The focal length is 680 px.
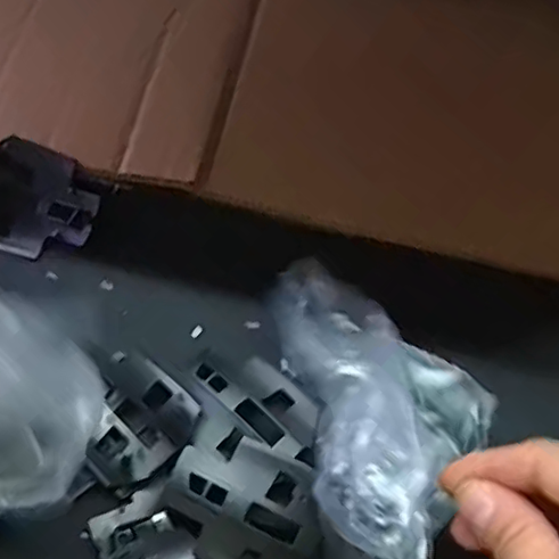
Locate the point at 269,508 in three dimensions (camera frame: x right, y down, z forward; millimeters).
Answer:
(-4, 92, 265)

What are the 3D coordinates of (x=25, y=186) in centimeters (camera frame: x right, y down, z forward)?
(-12.5, -4.5, 32.8)

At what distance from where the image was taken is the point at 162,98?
0.358 metres

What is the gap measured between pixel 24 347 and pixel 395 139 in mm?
291

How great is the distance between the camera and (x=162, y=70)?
36.8 centimetres

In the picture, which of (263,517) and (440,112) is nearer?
(263,517)

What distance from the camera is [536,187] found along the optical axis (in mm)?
444

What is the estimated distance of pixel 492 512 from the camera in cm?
22.2

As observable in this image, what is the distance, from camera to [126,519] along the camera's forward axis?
27.5 cm

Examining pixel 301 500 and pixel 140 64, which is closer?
pixel 301 500

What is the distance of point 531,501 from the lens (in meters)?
0.222

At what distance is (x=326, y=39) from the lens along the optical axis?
15.58 inches

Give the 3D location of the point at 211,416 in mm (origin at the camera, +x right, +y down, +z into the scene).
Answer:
(-29, 59, 284)

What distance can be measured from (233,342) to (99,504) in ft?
0.313

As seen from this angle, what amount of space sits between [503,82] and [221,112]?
7.13 inches

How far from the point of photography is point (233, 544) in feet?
0.870

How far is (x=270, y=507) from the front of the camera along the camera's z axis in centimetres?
26.6

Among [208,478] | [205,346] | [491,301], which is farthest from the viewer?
[491,301]

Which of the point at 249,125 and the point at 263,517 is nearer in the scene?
the point at 263,517

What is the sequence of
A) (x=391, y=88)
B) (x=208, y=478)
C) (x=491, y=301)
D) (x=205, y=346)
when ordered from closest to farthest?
1. (x=208, y=478)
2. (x=205, y=346)
3. (x=491, y=301)
4. (x=391, y=88)

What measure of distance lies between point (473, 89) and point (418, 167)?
0.053m

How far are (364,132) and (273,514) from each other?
0.811 feet

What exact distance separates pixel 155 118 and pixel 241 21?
83mm
